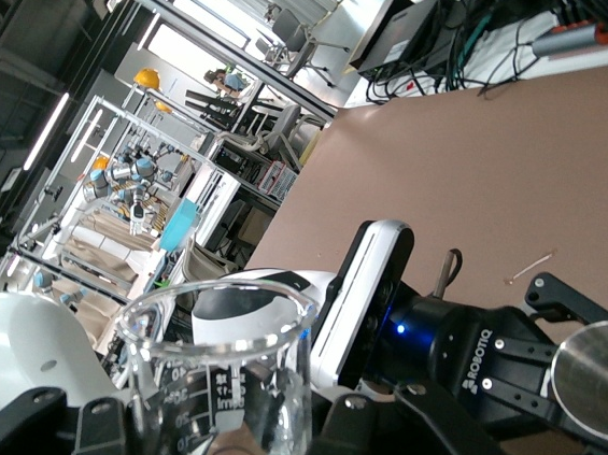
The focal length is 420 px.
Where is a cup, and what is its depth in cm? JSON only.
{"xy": [218, 347], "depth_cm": 9.6}
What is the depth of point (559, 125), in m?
0.500
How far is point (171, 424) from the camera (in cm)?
9.6
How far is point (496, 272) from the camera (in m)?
0.476
